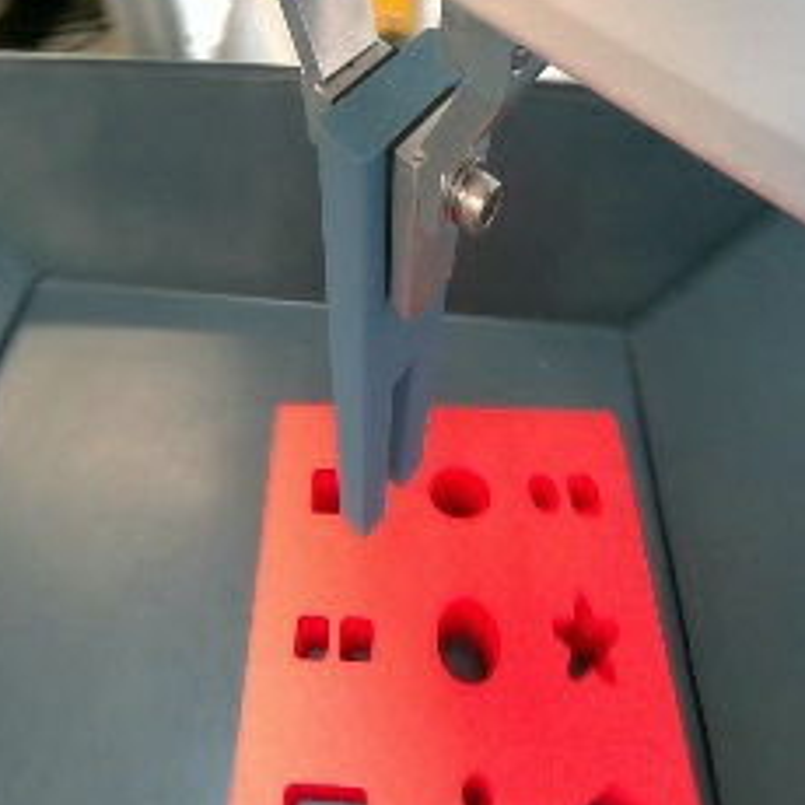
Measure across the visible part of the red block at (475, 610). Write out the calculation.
True size: about 22.6 cm
Edges: (257, 610), (656, 610)
Size in the image = 656 - 257 = 399 px
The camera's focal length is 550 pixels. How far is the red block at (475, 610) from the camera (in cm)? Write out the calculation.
Depth = focal length * true size / size in the image = 550 * 22.6 / 399 = 31.2 cm
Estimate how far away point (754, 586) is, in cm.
31.9
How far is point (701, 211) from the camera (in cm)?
39.0
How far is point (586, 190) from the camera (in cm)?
40.3
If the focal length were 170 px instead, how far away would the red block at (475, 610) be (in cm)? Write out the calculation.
Depth = focal length * true size / size in the image = 170 * 22.6 / 399 = 9.6 cm
